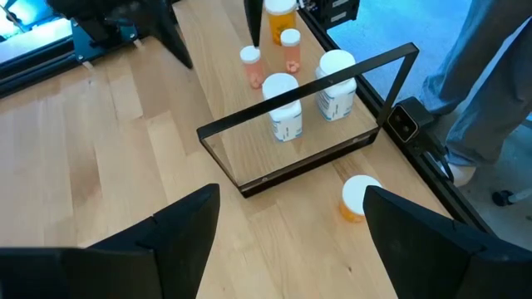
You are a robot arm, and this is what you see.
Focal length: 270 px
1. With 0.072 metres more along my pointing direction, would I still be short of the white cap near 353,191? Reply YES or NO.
YES
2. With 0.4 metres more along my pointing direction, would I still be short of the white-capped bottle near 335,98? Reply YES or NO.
NO
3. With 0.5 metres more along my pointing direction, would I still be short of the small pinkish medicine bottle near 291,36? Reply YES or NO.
NO
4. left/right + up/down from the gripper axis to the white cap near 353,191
right 8.4 centimetres, then down 8.8 centimetres
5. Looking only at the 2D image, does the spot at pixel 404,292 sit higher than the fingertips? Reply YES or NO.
NO
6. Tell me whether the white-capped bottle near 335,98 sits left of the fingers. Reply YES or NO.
NO
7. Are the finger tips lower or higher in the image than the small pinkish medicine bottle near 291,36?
lower
